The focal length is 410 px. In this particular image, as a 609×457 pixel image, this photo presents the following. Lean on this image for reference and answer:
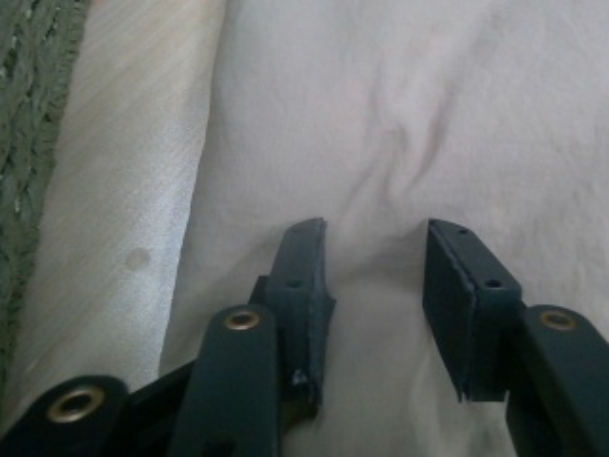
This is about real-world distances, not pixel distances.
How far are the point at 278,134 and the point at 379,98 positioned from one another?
0.037 m

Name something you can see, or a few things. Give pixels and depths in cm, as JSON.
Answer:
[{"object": "cloth", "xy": [429, 122], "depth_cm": 12.8}]

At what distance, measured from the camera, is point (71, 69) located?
0.137m

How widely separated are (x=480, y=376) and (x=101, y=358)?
8.9cm

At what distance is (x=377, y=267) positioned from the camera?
0.334 feet

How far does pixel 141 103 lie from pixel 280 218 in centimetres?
7.0

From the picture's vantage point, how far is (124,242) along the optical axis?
119mm

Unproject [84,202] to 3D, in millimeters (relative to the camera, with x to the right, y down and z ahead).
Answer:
(-62, -7, 122)

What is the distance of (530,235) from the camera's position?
0.116 meters

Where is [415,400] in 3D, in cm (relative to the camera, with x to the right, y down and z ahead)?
(2.4, 3.7, 8.8)

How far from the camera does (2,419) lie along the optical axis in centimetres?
9.9

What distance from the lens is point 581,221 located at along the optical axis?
117mm

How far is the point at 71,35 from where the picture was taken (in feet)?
0.449

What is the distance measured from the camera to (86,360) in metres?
0.105

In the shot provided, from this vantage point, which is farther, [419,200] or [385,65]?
[385,65]

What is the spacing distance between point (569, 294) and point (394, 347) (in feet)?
0.176
